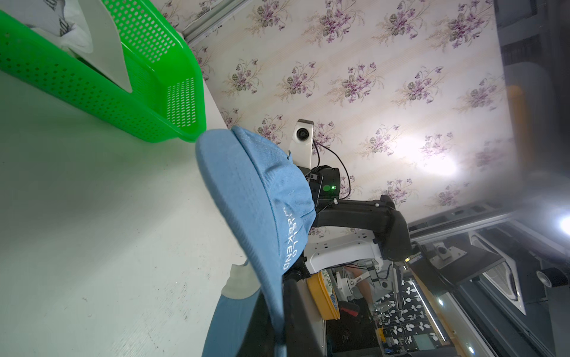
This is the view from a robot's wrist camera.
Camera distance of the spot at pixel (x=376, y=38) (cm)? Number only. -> 69.5
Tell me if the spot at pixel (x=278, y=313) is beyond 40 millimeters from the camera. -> yes
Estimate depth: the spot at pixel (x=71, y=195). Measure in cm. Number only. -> 25.8
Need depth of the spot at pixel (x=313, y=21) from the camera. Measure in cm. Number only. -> 70.0
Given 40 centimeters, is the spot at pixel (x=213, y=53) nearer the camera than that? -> no
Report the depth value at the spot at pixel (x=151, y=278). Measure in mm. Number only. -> 313
